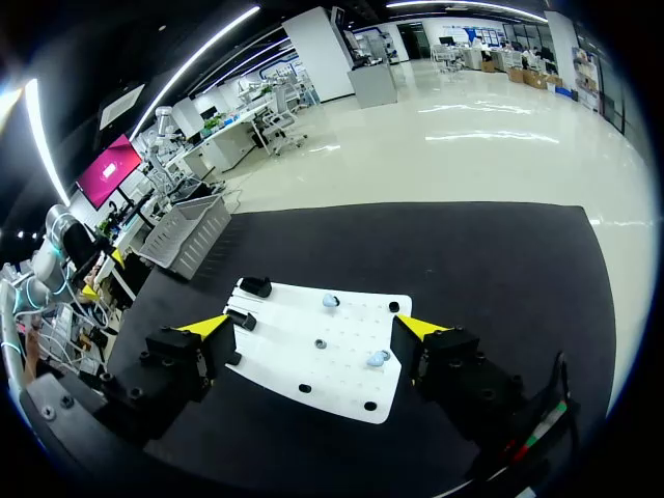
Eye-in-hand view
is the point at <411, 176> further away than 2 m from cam no
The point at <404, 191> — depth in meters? 1.52
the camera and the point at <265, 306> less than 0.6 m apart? yes
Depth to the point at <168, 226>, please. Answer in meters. 0.67
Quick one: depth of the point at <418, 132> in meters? 2.10
